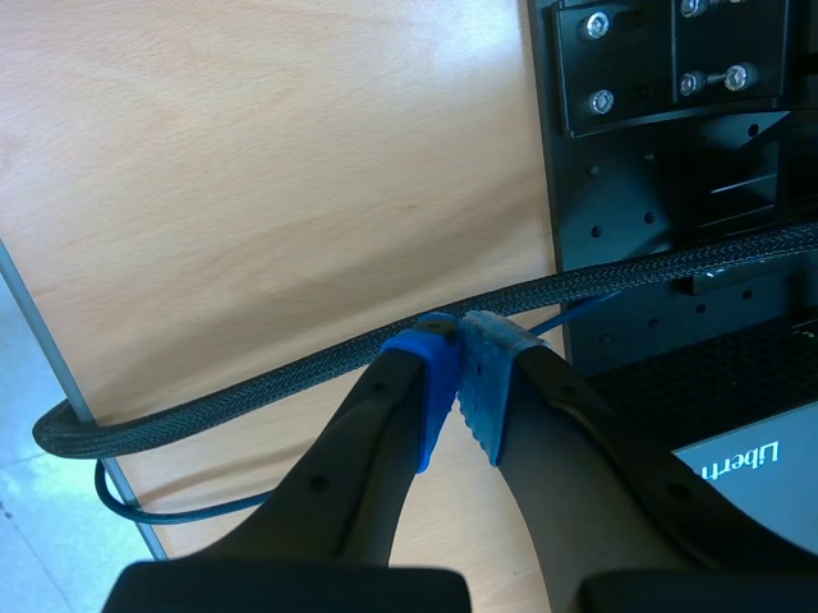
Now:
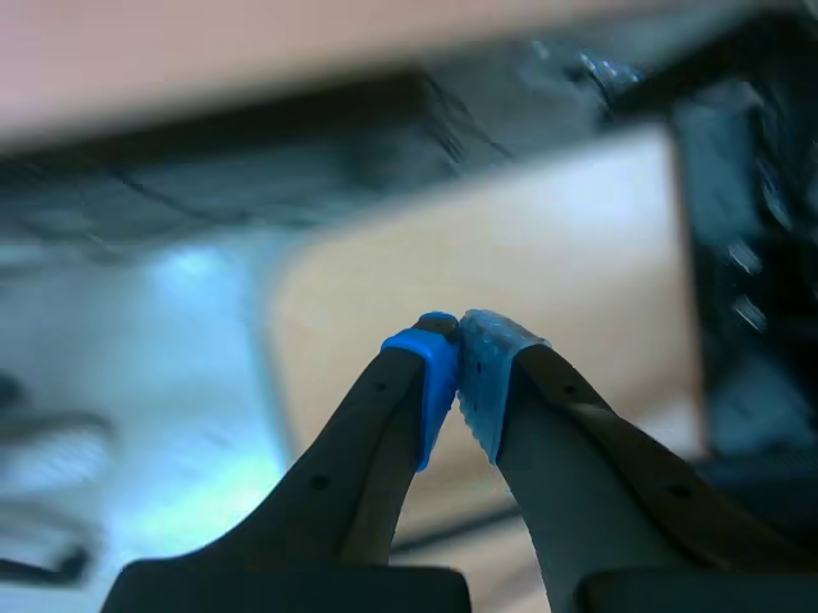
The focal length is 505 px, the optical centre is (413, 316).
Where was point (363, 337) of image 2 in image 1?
[55, 113]
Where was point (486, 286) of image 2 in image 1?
[231, 32]
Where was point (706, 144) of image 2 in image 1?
out of view
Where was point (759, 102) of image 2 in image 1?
out of view
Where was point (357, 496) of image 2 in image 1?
on the gripper
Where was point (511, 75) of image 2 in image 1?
out of view
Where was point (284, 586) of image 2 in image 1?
on the gripper
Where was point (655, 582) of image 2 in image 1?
on the gripper
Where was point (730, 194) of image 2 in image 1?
out of view
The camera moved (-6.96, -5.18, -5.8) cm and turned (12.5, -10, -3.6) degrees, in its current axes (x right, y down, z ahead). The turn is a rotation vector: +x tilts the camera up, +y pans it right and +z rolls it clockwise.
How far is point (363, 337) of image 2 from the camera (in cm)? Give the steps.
In image 1: (55, 113)
Lens distortion: small
With the camera's turn undone = (55, 113) rotated by (-12.5, 10, 3.6) degrees = (198, 229)
Shift in x = 198 - 363 = -165 px
Pixels from centre = 198 - 413 = -215 px
Depth = (focal length * move right - pixels from centre * move ahead) / shift = (505 * (-6.96) - (-215) * (-5.8)) / (-165) = (-3514.8 - 1247) / (-165) = -4761.8 / (-165) = 28.9 cm
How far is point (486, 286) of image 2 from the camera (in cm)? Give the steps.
In image 1: (231, 32)
Lens distortion: small
With the camera's turn undone = (231, 32) rotated by (-12.5, 10, 3.6) degrees = (350, 165)
Shift in x = 350 - 486 = -136 px
Pixels from centre = 350 - 413 = -63 px
Depth = (focal length * move right - pixels from centre * move ahead) / shift = (505 * (-6.96) - (-63) * (-5.8)) / (-136) = (-3514.8 - 365.4) / (-136) = -3880.2 / (-136) = 28.5 cm
